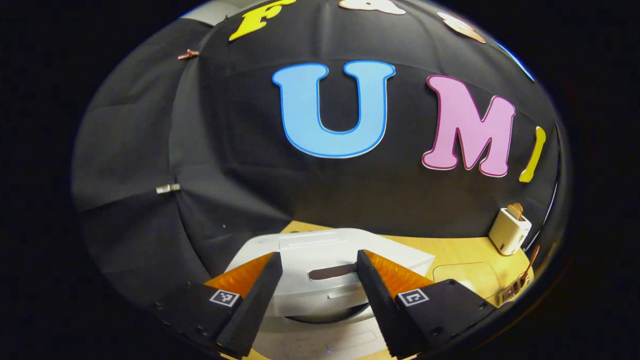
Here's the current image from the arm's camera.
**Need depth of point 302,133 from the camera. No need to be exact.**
Approximately 46 cm.

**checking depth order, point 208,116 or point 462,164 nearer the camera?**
Point 462,164 is nearer the lens.

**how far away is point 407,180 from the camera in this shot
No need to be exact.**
It's about 45 cm away.

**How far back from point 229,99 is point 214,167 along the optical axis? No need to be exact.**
It's 13 cm farther away.

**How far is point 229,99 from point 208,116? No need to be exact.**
About 12 cm.

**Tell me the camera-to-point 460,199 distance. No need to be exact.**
Maybe 41 cm.

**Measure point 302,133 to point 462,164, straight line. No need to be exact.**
The distance is about 49 cm.

